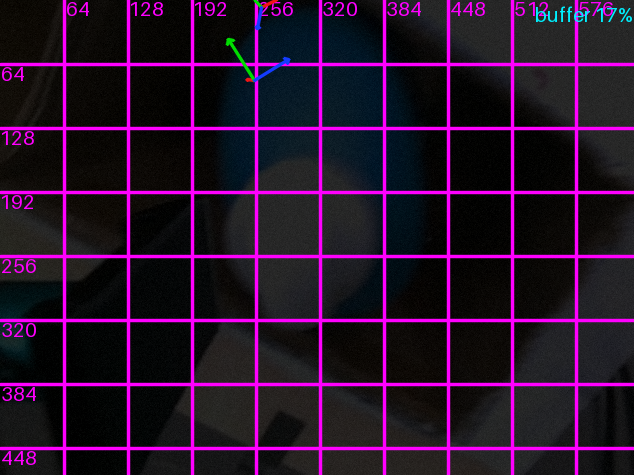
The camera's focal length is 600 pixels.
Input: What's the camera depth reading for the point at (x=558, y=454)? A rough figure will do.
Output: 113cm.
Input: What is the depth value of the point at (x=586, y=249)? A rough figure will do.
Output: 16cm.
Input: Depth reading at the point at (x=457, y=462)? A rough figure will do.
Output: 40cm.
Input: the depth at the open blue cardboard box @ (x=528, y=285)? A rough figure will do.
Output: 18cm.
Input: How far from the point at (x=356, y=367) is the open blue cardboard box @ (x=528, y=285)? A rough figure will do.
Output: 6cm.
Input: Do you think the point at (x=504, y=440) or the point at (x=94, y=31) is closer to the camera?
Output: The point at (x=94, y=31).
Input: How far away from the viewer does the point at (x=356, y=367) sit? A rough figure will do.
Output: 19cm.
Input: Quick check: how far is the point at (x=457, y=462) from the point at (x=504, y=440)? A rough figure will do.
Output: 4cm.
